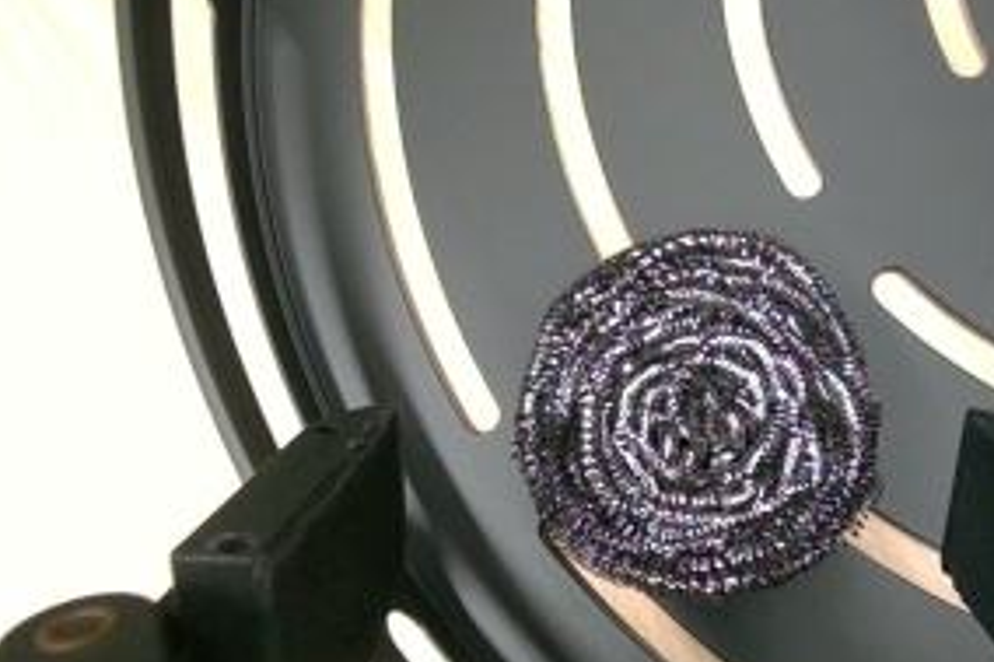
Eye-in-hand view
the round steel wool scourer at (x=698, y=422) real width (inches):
2
